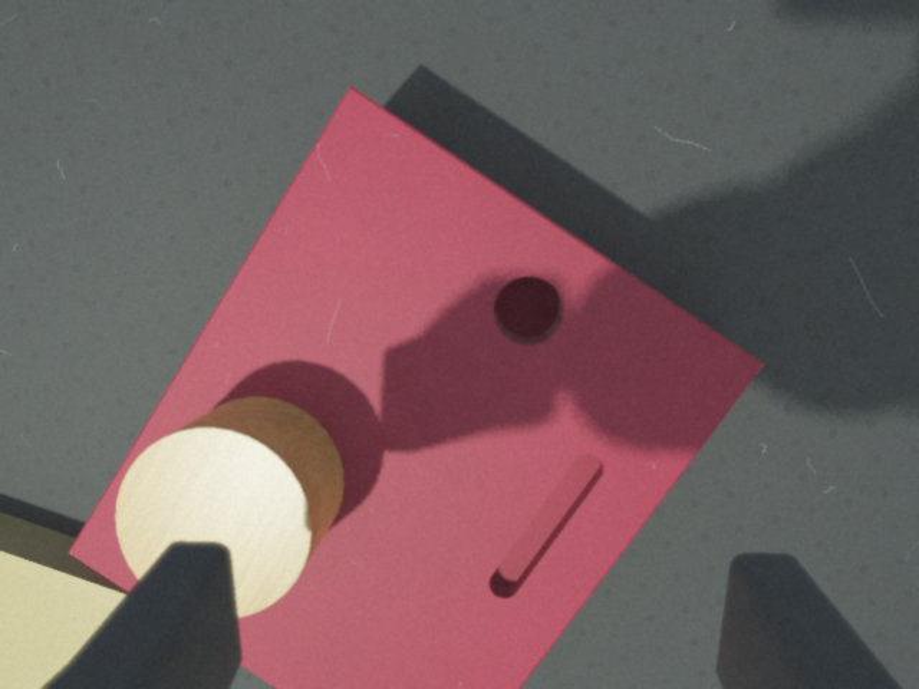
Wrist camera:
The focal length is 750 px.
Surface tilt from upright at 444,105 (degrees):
90
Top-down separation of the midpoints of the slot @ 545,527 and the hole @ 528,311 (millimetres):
44
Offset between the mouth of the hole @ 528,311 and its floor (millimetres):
13
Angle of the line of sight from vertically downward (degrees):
9
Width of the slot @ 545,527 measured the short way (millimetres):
6
